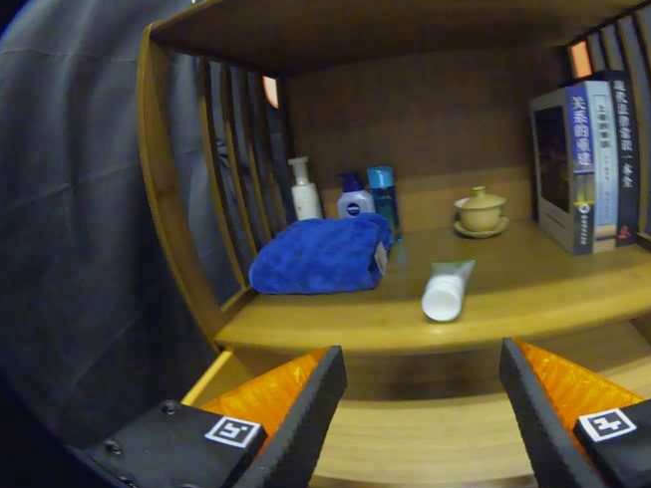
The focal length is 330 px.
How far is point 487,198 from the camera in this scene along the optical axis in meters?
0.47

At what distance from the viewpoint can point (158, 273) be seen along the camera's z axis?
974 mm

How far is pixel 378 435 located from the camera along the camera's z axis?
0.989 feet

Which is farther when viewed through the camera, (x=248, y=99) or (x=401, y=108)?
(x=401, y=108)

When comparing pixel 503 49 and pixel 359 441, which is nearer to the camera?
pixel 359 441

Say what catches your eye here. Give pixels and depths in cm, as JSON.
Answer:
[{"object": "countertop", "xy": [533, 287], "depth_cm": 30.3}, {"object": "pulled-out drawer", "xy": [424, 446], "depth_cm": 26.8}]

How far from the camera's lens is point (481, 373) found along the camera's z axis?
34.8cm

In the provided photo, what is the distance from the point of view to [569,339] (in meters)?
0.34

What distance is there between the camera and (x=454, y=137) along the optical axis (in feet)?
1.70

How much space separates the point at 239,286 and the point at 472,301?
0.31 metres

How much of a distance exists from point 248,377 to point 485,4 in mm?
602

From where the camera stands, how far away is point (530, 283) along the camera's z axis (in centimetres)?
31.3

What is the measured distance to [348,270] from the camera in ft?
1.26

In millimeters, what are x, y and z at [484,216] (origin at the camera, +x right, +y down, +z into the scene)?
(245, -48, 463)

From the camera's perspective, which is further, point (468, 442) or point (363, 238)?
point (363, 238)

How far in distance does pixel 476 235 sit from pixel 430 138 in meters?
0.22

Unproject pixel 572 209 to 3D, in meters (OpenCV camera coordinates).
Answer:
(0.304, -0.046, 0.320)

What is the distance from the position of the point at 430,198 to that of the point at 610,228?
0.33 meters
